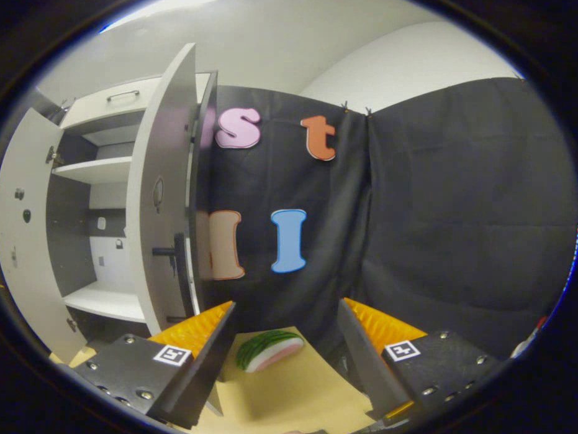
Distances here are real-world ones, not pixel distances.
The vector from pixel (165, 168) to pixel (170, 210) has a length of 8.0cm.
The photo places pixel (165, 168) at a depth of 23.2cm.
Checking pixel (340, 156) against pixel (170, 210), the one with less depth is pixel (170, 210).
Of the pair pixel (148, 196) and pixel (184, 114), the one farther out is pixel (184, 114).
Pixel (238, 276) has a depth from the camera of 80.7cm.
